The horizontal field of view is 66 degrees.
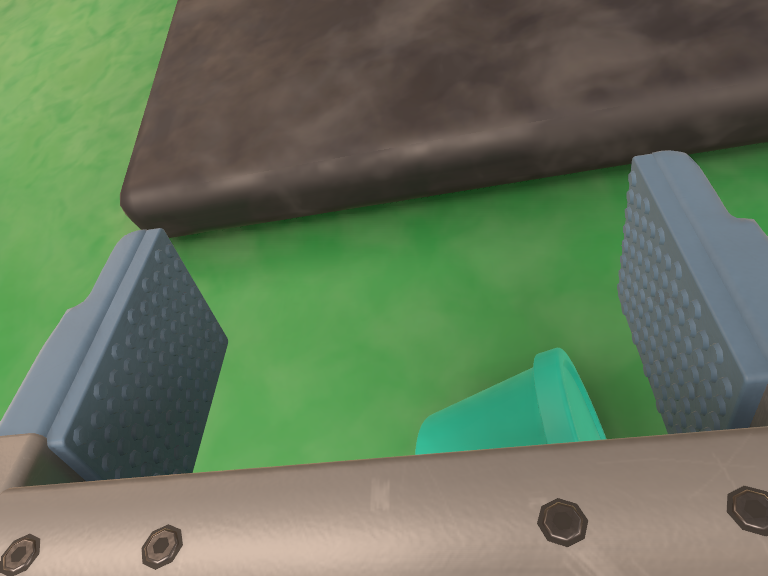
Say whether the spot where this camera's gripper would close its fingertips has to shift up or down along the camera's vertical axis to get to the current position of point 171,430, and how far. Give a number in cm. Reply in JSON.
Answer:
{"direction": "down", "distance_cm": 3.4}

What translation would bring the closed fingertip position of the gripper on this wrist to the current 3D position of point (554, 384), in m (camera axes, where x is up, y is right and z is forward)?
(-0.037, 0.051, 0.060)

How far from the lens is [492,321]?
1.029ft

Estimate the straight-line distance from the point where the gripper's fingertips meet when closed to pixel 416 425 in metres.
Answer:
0.183

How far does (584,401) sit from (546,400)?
7.1 cm

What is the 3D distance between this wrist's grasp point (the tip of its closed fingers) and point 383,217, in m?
0.239

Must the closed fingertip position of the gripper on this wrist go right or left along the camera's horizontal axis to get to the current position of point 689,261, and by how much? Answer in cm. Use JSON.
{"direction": "right", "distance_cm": 4.3}

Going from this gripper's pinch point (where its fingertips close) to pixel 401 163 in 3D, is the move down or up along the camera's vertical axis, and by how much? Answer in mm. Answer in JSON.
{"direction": "up", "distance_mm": 63}

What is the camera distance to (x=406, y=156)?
32.8 cm

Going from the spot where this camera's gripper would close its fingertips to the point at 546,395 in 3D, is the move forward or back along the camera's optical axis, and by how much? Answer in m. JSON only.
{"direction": "forward", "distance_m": 0.058}

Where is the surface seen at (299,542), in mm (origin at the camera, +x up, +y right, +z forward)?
(-27, -9, 63)

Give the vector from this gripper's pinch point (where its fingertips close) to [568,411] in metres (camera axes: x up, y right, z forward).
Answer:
(-0.044, 0.053, 0.050)

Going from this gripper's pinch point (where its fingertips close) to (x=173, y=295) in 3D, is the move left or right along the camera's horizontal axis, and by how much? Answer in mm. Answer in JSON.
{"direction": "left", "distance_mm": 48}

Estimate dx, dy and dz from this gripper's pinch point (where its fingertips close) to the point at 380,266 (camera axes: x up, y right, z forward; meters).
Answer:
(0.007, -0.006, 0.219)

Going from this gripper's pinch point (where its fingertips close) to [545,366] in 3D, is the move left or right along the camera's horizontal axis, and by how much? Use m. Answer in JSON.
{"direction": "right", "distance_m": 0.052}

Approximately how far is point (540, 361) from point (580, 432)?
0.027 metres

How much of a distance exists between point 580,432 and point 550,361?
2.6 cm

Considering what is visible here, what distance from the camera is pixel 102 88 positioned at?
524 mm

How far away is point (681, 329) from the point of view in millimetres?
95

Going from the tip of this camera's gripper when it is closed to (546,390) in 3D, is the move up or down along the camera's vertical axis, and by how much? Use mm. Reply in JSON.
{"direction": "down", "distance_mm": 39}
